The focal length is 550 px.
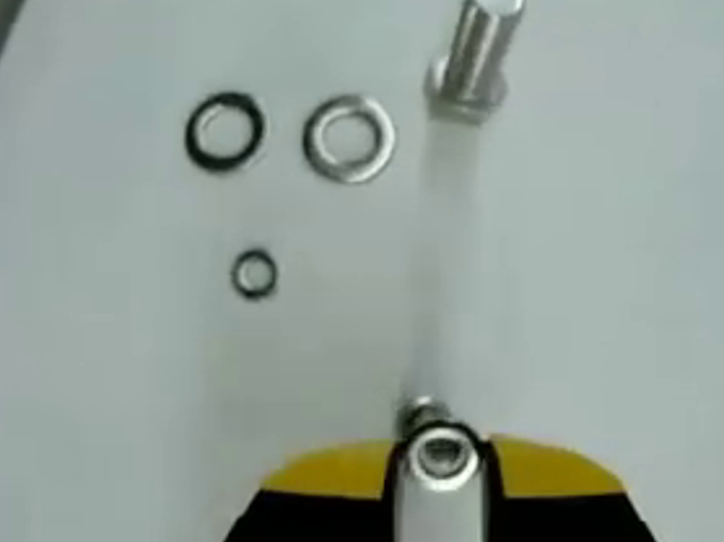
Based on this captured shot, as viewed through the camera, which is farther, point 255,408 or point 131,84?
point 131,84

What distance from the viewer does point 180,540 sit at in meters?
0.187

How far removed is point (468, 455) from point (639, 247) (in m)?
0.130

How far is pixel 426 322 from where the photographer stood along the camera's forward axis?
19.9 cm

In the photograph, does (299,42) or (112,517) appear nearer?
(112,517)

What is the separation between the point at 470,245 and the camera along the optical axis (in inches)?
8.00

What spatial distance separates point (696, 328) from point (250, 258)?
18.0 centimetres

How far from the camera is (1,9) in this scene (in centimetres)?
24.0

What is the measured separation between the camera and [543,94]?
0.212 metres

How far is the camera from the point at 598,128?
8.25 inches

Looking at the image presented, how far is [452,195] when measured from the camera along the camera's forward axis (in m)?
0.206

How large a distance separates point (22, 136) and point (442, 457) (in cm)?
22.4

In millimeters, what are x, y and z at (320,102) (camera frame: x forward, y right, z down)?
(214, -17, -67)

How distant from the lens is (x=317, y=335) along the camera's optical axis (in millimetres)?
199

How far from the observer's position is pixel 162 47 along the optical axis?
220 mm

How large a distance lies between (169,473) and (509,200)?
168 millimetres

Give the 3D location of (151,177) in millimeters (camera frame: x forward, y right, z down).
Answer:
(210, -86, -36)

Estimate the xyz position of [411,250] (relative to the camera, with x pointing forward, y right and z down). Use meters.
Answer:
(0.203, 0.018, -0.008)

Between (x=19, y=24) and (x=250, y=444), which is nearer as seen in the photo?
(x=250, y=444)

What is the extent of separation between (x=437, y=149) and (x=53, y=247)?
6.50 inches

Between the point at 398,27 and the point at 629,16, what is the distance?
4.44 inches
